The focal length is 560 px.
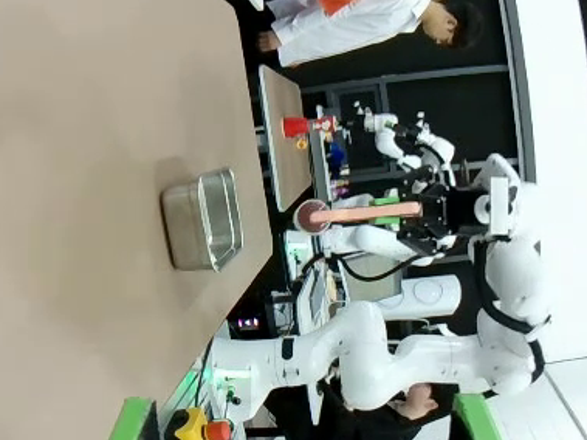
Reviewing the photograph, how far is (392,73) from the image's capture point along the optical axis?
4.70 m

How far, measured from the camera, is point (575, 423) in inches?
144.43

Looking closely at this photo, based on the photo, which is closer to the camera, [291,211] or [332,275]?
[291,211]

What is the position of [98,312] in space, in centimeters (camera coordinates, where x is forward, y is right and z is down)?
(49.7, -18.2, 8.4)

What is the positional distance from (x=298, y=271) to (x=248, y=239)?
49.66 inches

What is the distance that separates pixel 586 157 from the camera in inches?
174.67

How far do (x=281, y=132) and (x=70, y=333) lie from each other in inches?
81.49

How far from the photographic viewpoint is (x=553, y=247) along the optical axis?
4.61 m

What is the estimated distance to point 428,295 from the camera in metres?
4.37

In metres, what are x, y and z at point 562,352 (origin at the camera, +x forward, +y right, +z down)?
(4.753, 2.525, 1.211)

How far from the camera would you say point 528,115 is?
4.45 meters

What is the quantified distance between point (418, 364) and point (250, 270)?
1.255ft

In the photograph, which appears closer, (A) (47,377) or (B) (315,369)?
(A) (47,377)

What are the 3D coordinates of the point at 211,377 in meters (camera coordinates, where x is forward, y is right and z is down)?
(1.162, -0.176, 0.334)

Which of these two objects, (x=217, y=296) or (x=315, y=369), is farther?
(x=315, y=369)

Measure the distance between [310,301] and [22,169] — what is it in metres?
2.19

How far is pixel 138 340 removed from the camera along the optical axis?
1.868 feet

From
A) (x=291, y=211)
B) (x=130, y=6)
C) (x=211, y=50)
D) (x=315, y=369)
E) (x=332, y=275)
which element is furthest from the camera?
(x=332, y=275)

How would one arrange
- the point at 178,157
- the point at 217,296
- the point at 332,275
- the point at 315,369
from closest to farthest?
the point at 178,157 < the point at 217,296 < the point at 315,369 < the point at 332,275

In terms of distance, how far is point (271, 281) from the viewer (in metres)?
2.30

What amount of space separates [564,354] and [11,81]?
5.34 meters

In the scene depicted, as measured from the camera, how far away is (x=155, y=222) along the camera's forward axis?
0.66 m

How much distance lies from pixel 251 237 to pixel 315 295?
1.56 metres
